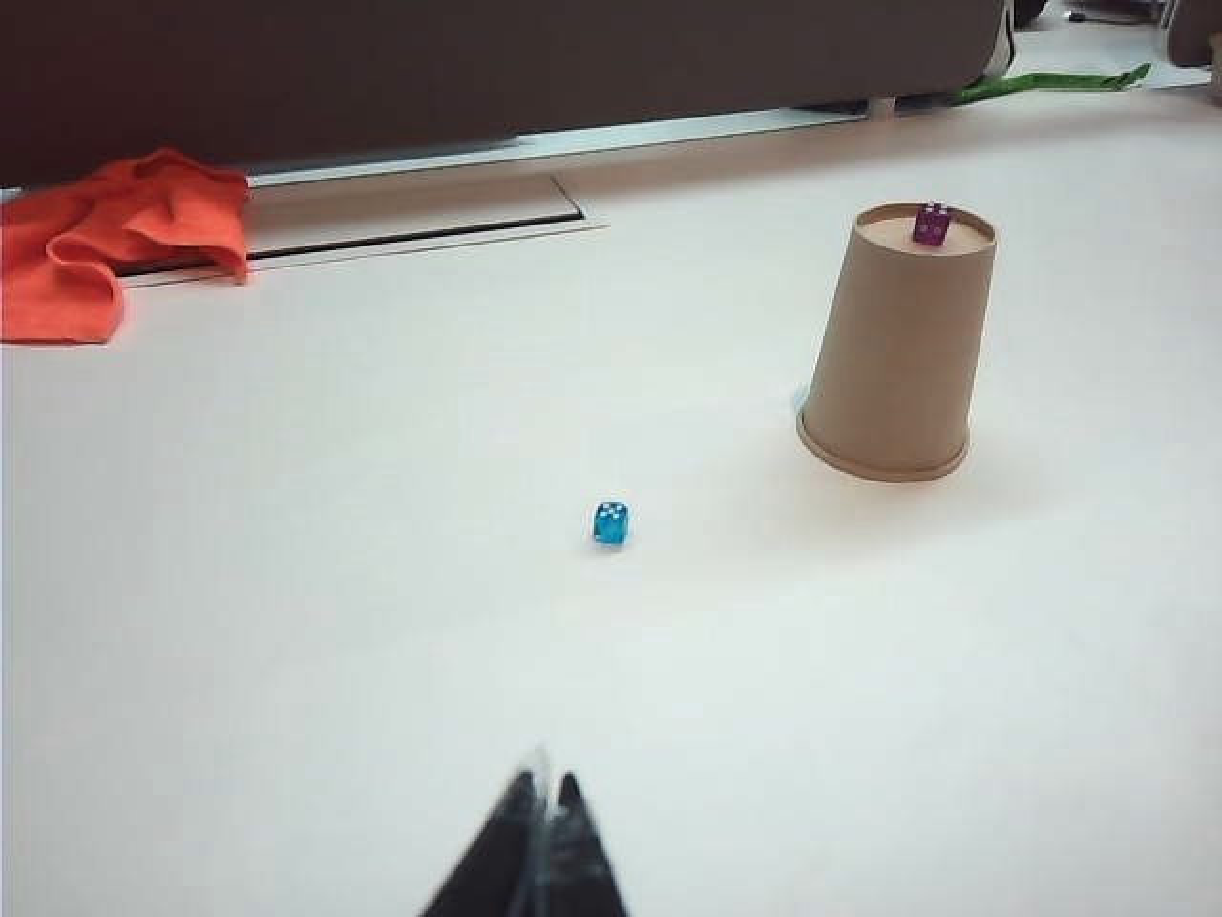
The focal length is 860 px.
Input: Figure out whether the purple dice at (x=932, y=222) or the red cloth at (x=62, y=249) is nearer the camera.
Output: The purple dice.
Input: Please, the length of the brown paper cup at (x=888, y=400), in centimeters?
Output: 11.1 cm.
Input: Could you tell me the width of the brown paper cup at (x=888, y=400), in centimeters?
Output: 5.9 cm.
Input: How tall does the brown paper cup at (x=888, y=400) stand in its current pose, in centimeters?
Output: 9.2 cm.
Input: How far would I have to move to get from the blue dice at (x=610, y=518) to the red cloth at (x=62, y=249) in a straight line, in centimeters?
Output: 38.9 cm.
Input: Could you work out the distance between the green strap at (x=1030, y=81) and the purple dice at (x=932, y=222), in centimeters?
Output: 67.3 cm.
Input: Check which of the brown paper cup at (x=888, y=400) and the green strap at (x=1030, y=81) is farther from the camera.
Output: The green strap.
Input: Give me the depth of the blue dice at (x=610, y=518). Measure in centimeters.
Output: 32.1 cm.
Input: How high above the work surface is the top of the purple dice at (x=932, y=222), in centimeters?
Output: 10.1 cm.
